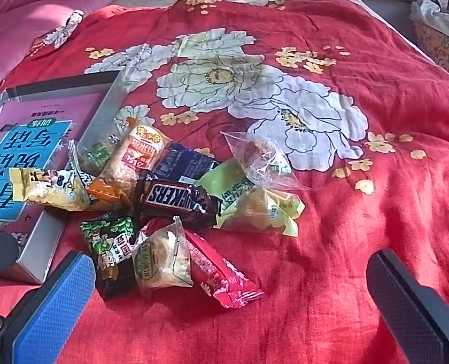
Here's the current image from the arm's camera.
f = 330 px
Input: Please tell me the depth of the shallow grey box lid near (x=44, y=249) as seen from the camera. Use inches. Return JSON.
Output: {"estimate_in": 9.6}
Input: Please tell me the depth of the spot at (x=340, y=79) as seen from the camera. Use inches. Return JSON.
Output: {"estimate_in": 14.8}
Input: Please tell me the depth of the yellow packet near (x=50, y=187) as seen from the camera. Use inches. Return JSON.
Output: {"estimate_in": 9.5}
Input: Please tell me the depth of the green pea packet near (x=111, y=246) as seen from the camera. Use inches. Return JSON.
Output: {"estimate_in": 9.3}
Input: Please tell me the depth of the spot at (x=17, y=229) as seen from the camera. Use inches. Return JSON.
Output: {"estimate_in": 10.8}
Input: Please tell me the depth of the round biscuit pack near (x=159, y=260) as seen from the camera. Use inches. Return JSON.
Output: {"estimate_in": 8.0}
